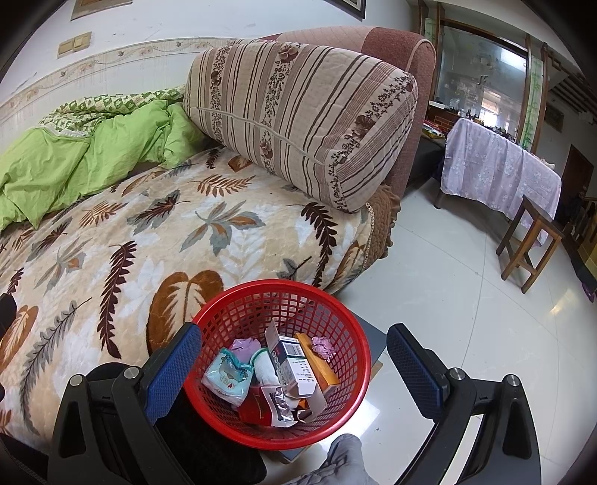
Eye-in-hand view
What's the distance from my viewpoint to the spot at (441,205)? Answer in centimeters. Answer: The camera is 156 cm from the spot at (441,205).
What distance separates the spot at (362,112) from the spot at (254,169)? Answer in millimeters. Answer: My estimate is 400 mm.
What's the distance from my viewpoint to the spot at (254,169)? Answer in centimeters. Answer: 64 cm.
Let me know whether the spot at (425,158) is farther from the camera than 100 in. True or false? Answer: false
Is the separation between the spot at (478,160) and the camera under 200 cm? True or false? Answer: true
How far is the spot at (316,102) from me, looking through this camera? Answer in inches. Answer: It's 14 in away.
